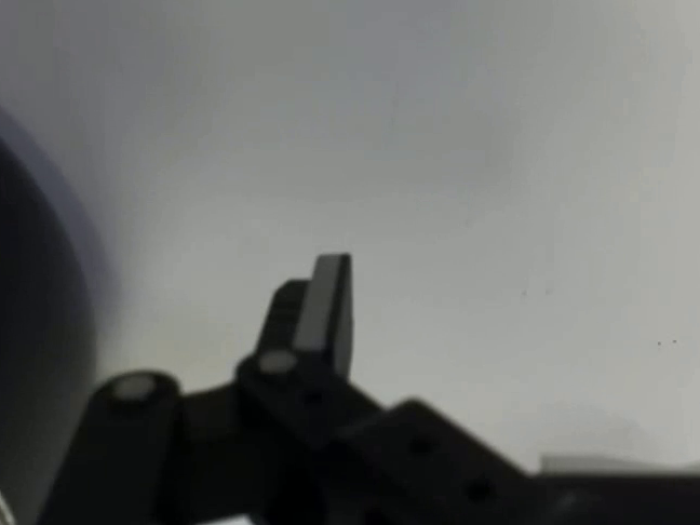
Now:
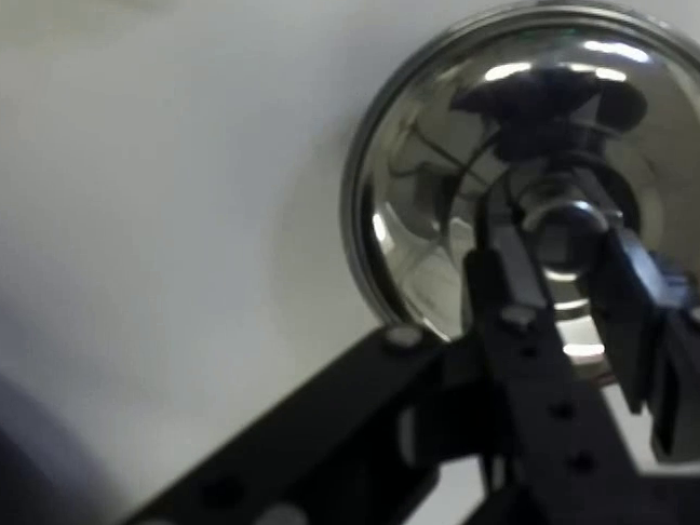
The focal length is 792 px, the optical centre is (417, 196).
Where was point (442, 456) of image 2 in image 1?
on the gripper
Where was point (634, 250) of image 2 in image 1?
moved
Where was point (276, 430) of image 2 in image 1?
on the gripper
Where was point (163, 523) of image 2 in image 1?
on the gripper
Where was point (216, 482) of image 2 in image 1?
on the gripper
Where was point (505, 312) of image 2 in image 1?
on the gripper
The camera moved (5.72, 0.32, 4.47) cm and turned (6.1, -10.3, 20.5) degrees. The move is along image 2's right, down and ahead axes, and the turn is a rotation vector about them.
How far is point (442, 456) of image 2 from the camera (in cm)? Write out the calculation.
Match in image 1: it moves with the camera, so can't triangulate
Estimated depth ≈ 12.4 cm
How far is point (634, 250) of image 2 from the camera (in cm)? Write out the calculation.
Match in image 1: it moved, so can't triangulate
Estimated depth ≈ 15.6 cm
